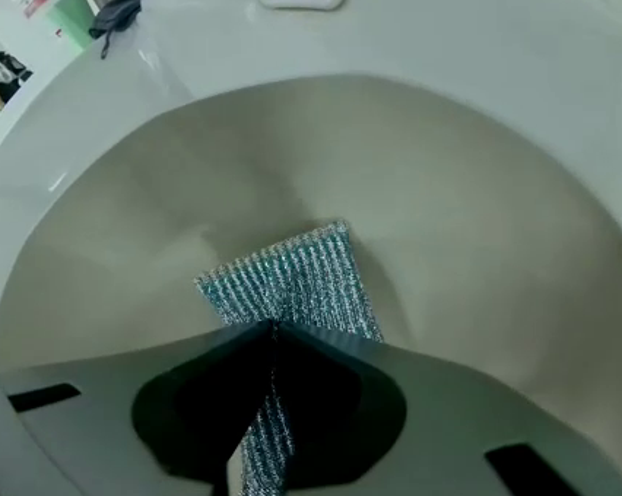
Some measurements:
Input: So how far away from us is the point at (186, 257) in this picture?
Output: roughly 4.9 inches
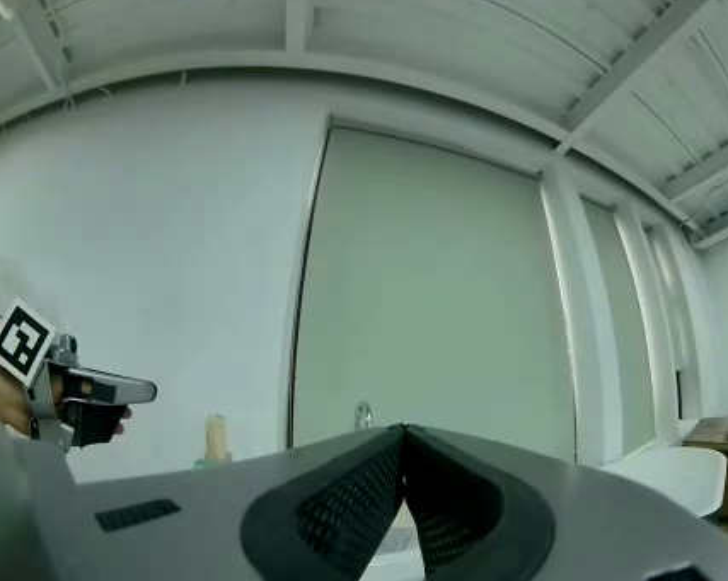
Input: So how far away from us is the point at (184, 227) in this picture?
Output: roughly 37.6 inches
